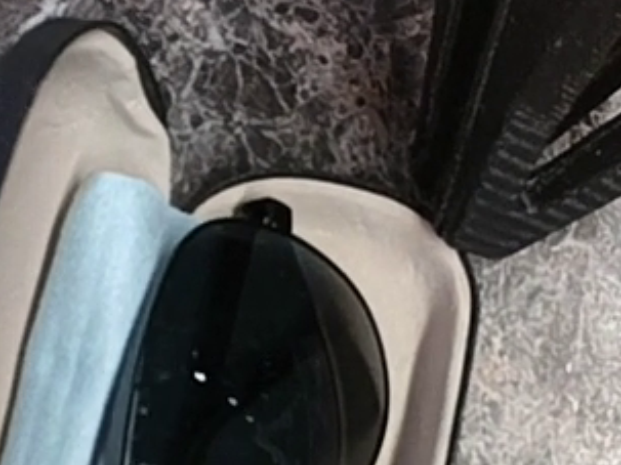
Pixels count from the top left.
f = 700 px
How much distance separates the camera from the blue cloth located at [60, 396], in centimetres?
Estimated at 9.4 cm.

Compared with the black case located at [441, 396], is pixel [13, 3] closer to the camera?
nope

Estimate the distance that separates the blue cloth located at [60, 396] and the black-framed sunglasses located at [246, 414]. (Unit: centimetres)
I get 3.2 cm.

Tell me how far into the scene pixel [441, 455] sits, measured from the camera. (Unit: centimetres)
Roughly 13.1 cm from the viewpoint.

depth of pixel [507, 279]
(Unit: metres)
Roughly 0.143 m from the viewpoint.

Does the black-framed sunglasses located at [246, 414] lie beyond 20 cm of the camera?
nope

